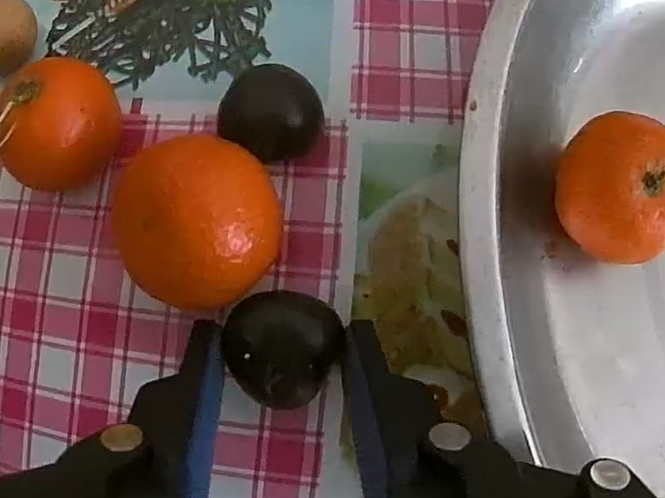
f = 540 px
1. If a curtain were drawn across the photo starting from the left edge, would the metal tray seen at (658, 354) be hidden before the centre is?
no
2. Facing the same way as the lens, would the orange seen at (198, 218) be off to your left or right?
left
